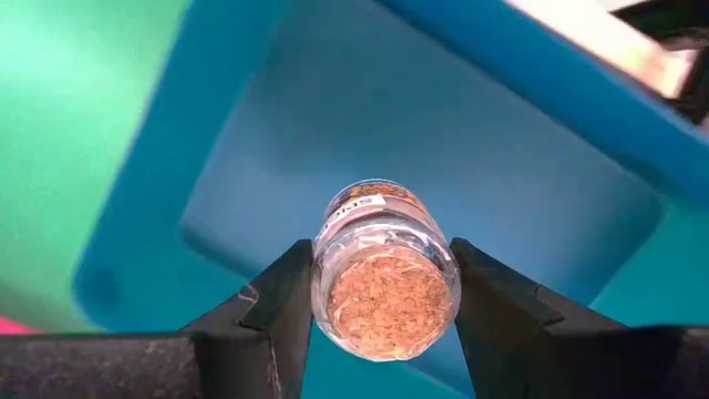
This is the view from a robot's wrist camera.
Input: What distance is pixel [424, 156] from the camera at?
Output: 7.8 inches.
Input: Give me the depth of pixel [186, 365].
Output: 1.4 inches.
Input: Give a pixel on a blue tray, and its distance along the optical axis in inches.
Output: [277, 144], 7.8 inches
